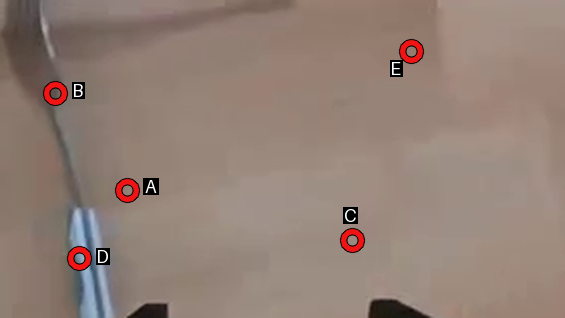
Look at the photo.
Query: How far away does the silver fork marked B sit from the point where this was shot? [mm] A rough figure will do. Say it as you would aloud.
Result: One hundred sixty-two millimetres.
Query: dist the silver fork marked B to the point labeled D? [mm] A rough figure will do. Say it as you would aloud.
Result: Forty-three millimetres.
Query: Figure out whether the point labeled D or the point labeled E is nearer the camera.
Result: The point labeled D.
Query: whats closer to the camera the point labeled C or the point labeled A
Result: The point labeled A.
